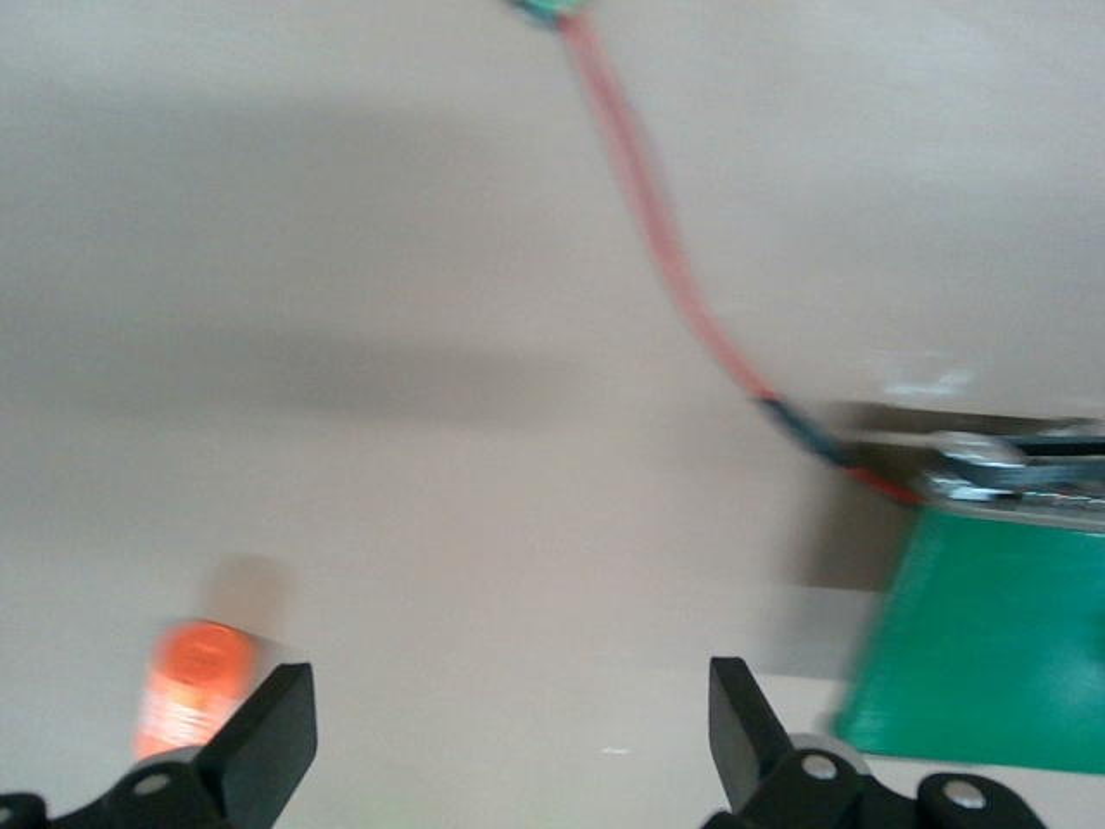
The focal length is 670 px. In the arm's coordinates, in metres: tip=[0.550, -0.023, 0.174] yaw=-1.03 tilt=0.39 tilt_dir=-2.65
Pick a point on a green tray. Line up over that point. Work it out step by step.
Green tray: pixel (985, 665)
Where the gripper would land: (541, 377)
Error right in the image ≈ 0.210 m
Error up in the image ≈ -0.122 m
Image right, in the arm's axes = (cos(yaw), sin(yaw)) = (cos(-1.03), sin(-1.03)) = (0.515, -0.857)
Image up, in the arm's axes = (-sin(yaw), cos(yaw)) = (0.857, 0.515)
Move = error right × image right + error up × image up = 0.210 × (0.515, -0.857) + (-0.122) × (0.857, 0.515) = (0.004, -0.243) m
New position = tip + move = (0.550, -0.023) + (0.004, -0.243) = (0.554, -0.266) m
Distance to move = √(0.004² + (-0.243)²) = 0.243 m
Lined up already (within 0.02 m)? 0.243 ≥ 0.02, so no
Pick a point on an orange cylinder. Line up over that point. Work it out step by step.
Orange cylinder: pixel (201, 669)
Where the gripper would land: (541, 377)
Error right in the image ≈ -0.194 m
Error up in the image ≈ -0.159 m
Image right, in the arm's axes = (cos(yaw), sin(yaw)) = (cos(-1.03), sin(-1.03)) = (0.515, -0.857)
Image up, in the arm's axes = (-sin(yaw), cos(yaw)) = (0.857, 0.515)
Move = error right × image right + error up × image up = -0.194 × (0.515, -0.857) + (-0.159) × (0.857, 0.515) = (-0.236, 0.084) m
New position = tip + move = (0.550, -0.023) + (-0.236, 0.084) = (0.314, 0.061) m
Distance to move = √((-0.236)² + 0.084²) = 0.251 m
Lined up already (within 0.02 m)? 0.251 ≥ 0.02, so no
